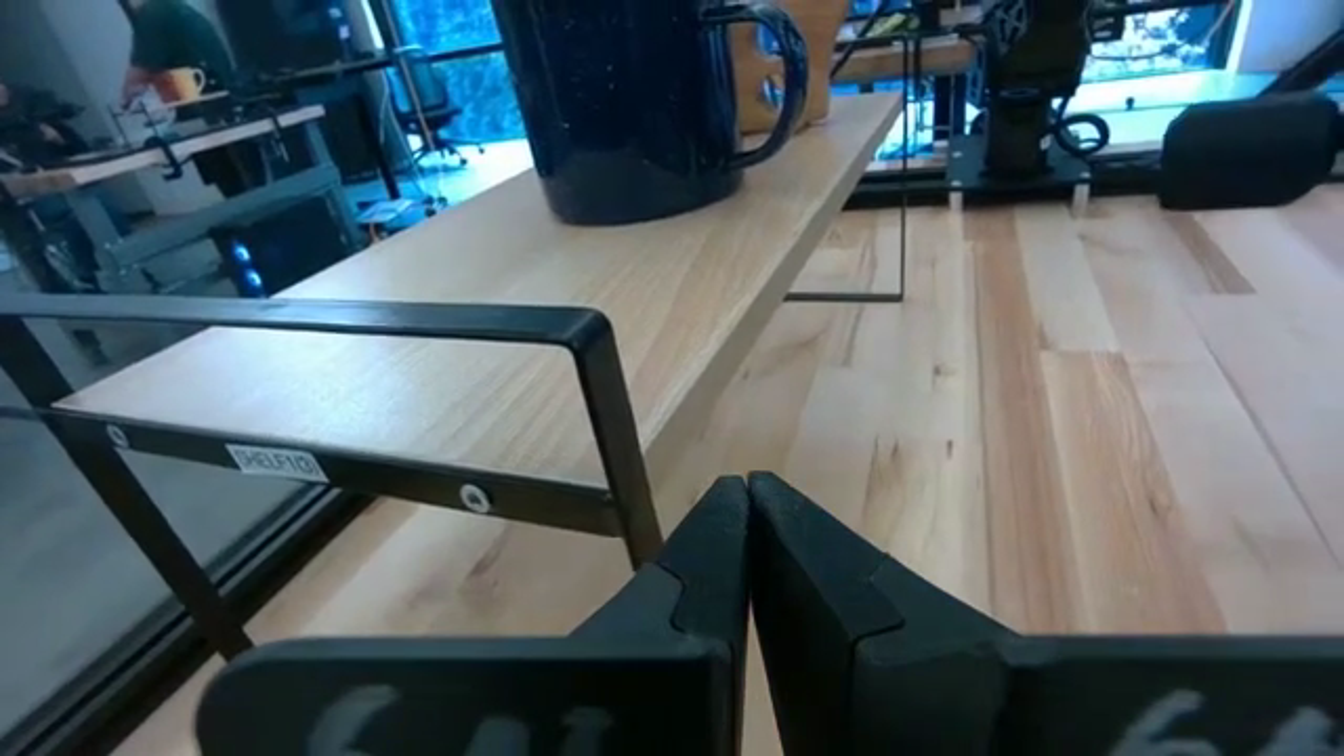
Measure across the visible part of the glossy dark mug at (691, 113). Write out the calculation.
True span ≈ 10.6 cm
Edges: (521, 113), (801, 113)
Apparent span = 801 - 521 = 280 px
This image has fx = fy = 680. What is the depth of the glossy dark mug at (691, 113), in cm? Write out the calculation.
Depth = focal length × true span / apparent span = 680 × 10.6 / 280 = 25.7 cm
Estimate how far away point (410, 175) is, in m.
3.859
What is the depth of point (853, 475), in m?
0.341
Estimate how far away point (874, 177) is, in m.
0.714
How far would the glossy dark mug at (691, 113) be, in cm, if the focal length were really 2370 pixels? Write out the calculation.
Depth = focal length × true span / apparent span = 2370 × 10.6 / 280 = 89.7 cm
